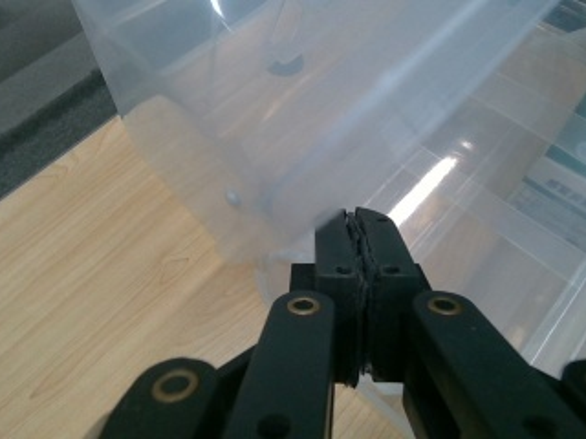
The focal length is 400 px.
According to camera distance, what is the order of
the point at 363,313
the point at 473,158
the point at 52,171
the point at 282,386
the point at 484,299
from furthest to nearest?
the point at 52,171
the point at 473,158
the point at 484,299
the point at 363,313
the point at 282,386

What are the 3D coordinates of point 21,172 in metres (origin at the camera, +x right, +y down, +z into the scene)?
(-0.768, -0.132, 1.152)

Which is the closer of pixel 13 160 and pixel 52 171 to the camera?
pixel 52 171

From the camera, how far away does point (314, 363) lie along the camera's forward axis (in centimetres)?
5.9

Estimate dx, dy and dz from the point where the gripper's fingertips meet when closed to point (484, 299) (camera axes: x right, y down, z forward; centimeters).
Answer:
(14.4, 5.8, 20.7)

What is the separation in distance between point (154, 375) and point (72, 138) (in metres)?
1.33

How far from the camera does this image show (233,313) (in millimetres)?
332

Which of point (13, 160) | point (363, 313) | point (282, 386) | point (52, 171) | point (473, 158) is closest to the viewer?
point (282, 386)

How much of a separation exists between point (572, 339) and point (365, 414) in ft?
0.57

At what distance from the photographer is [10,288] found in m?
0.36

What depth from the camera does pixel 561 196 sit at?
13.76 inches

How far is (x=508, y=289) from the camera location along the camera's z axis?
322 mm

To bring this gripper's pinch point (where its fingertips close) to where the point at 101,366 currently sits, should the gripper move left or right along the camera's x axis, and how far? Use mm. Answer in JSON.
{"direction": "left", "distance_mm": 166}

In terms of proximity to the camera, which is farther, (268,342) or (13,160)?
(13,160)

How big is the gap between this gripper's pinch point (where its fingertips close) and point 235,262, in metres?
0.25

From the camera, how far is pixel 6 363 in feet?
1.07

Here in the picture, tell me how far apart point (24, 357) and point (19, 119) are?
117.4cm

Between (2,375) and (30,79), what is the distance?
1.30 meters

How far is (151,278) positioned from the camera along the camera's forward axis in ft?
1.15

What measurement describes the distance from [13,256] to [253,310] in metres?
0.23

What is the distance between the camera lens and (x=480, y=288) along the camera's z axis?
32.4cm

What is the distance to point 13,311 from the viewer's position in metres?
0.35

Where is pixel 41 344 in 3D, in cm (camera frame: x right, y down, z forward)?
(-20.5, 10.3, 33.1)

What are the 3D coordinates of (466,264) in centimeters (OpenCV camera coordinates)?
(14.8, 3.8, 33.3)

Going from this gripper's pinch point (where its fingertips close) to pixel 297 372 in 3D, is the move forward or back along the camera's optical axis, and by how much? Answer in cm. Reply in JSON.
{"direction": "back", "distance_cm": 5.6}

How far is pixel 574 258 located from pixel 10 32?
1.78 meters

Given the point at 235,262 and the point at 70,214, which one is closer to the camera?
the point at 235,262
